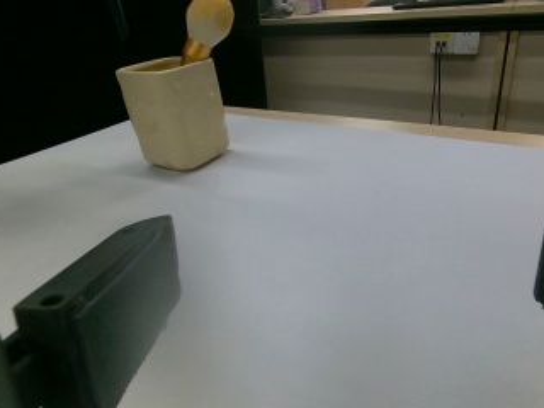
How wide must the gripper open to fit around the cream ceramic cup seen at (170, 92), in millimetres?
95 millimetres
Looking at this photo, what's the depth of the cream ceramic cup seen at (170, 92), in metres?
0.361 metres
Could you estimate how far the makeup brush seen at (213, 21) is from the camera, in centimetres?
37.0 centimetres
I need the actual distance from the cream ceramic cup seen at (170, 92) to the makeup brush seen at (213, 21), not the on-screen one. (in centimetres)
8.5 centimetres
